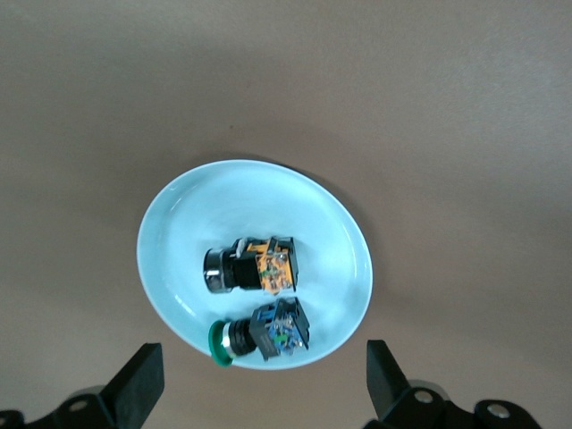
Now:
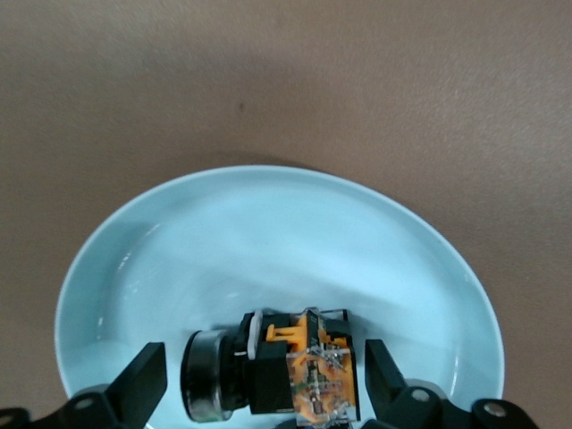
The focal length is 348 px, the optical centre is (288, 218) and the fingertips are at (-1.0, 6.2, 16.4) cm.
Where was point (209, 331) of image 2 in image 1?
[217, 248]
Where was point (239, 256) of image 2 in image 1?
[233, 207]
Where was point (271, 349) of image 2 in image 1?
[248, 253]
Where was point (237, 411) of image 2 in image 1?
[234, 288]
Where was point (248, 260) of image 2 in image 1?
[238, 209]
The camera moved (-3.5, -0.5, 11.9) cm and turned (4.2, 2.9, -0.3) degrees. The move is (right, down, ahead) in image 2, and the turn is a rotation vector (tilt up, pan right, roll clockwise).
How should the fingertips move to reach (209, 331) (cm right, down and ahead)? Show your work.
In image 1: (217, 248)
Lens distortion: small
Without the rotation = (217, 248) rotated by (-4.2, -2.9, 0.3) degrees = (197, 274)
Parallax in y = 274 - 331 = -57 px
Pixels from centre = 274 - 218 = 56 px
Depth = (focal length · move down - pixels from centre · move ahead) / parallax = (348 · (-0.5) - 56 · 11.9) / (-57) = (-174 - 666.4) / (-57) = -840.4 / (-57) = 14.7 cm
Right of the camera = (x - centre x) · depth / focal length = (209 - 288) · 14.7 / 348 = -3.3 cm
Down from the camera = (y - centre y) · depth / focal length = (331 - 218) · 14.7 / 348 = 4.8 cm
Offset = (right, down, depth) - fingertips = (-3.3, 4.8, 14.7) - (-1.0, 6.2, 16.4) = (-2.3, -1.4, -1.7) cm
Between the fingers? maybe
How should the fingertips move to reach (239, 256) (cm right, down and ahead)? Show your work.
In image 1: (233, 207)
Lens distortion: small
Without the rotation = (233, 207) rotated by (-4.2, -2.9, 0.3) degrees = (215, 232)
Parallax in x = 215 - 239 = -24 px
Pixels from centre = 215 - 288 = -73 px
Depth = (focal length · move right - pixels from centre · move ahead) / parallax = (348 · (-3.5) - (-73) · 11.9) / (-24) = (-1218 - (-868.7)) / (-24) = -349.3 / (-24) = 14.6 cm
Right of the camera = (x - centre x) · depth / focal length = (239 - 288) · 14.6 / 348 = -2.1 cm
Down from the camera = (y - centre y) · depth / focal length = (256 - 218) · 14.6 / 348 = 1.6 cm
Offset = (right, down, depth) - fingertips = (-2.1, 1.6, 14.6) - (-1.0, 6.2, 16.4) = (-1.1, -4.6, -1.8) cm
Between the fingers? no
